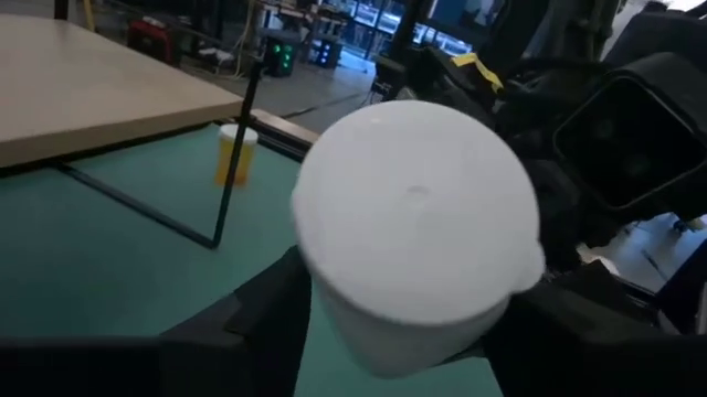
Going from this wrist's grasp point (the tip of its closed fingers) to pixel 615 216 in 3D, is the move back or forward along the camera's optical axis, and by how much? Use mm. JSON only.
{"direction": "forward", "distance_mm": 45}

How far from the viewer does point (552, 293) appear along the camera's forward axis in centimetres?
7.3

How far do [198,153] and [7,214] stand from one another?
0.731ft

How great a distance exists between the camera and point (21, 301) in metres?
0.238

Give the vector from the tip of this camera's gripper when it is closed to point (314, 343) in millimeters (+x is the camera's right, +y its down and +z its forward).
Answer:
(-44, 94, 173)

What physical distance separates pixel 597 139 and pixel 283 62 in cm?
475.7

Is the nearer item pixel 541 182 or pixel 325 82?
pixel 541 182

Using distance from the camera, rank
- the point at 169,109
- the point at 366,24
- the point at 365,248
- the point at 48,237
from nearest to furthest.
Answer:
the point at 365,248 < the point at 169,109 < the point at 48,237 < the point at 366,24

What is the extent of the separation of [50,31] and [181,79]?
0.369ft

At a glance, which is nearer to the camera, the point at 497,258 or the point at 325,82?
the point at 497,258

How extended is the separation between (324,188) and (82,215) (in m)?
0.356

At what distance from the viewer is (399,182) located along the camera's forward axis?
0.064 m

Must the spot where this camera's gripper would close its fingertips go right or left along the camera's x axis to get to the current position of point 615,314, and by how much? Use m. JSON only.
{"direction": "right", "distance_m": 0.037}

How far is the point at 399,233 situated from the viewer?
61 mm

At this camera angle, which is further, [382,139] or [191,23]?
[191,23]

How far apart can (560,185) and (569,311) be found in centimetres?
10.8

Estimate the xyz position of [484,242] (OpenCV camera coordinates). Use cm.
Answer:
(2.3, 0.7, 6.3)

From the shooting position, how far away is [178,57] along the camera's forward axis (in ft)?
11.793

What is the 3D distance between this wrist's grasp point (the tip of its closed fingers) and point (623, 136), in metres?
0.111

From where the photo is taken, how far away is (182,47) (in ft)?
12.287

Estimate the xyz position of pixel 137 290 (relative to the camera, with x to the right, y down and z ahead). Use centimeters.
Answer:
(-16.9, 6.9, 27.3)

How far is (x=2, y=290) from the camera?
9.47 inches

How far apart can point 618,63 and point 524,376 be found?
17.8 centimetres

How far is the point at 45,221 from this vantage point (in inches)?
11.98

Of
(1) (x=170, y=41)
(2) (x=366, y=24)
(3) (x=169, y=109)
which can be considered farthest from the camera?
(2) (x=366, y=24)

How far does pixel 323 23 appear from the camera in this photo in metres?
4.735

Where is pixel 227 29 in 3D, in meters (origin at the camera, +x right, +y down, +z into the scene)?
(-1.391, -1.856, 3.815)
